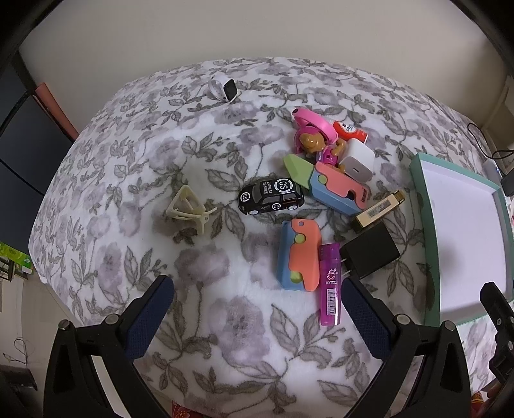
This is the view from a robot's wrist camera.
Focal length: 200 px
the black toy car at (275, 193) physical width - 0.034 m
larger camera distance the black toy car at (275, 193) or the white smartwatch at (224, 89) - The white smartwatch
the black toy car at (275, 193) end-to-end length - 0.071 m
